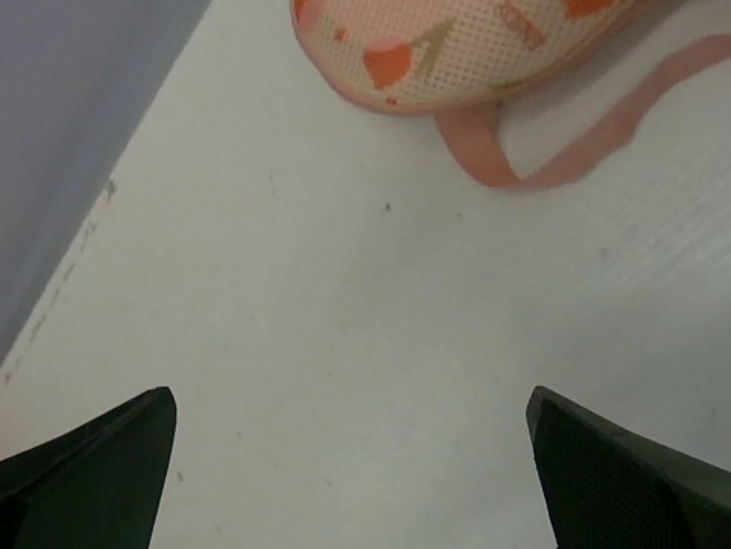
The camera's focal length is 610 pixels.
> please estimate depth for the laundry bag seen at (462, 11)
9.8 inches
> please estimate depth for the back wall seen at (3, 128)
16.2 inches
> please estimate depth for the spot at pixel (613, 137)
10.6 inches
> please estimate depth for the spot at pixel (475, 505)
11.9 inches
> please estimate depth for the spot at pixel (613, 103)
10.6 inches
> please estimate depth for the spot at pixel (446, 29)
10.0 inches
